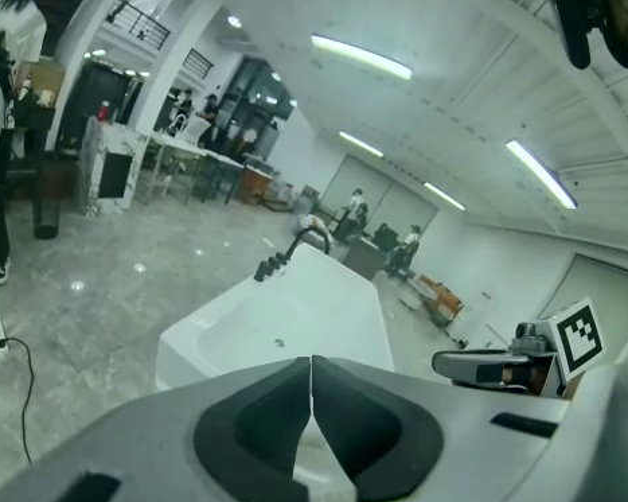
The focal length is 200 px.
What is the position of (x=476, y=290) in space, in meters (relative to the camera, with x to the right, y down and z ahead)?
(3.589, 0.825, 3.791)

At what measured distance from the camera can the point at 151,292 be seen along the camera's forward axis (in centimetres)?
105.5

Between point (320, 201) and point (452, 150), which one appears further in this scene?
point (320, 201)

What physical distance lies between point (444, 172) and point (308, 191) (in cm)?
350.8

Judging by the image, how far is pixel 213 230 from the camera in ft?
7.58

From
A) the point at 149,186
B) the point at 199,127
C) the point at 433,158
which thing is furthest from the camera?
the point at 433,158

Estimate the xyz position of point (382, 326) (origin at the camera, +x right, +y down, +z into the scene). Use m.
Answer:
(0.386, 0.418, 1.068)

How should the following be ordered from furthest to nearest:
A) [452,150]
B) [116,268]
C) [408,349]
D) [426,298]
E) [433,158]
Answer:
[426,298] > [433,158] > [452,150] > [408,349] > [116,268]

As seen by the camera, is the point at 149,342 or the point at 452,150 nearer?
the point at 149,342

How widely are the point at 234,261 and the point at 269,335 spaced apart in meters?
1.03

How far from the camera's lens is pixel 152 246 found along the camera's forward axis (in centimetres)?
142.5

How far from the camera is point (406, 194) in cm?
524.4

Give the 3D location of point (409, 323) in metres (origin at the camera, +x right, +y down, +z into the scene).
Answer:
(1.561, 1.169, 3.043)

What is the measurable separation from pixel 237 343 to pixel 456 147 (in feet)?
13.34

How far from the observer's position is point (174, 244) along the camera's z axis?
1626 millimetres

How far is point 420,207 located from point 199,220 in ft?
17.17

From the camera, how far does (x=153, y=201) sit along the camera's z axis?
6.851ft

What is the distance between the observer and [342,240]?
5216mm

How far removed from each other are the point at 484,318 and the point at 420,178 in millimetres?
3740

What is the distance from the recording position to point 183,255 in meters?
1.58

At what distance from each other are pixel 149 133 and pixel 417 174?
570.2 centimetres

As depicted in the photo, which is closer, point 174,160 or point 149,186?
point 149,186

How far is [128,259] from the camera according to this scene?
1.15 meters
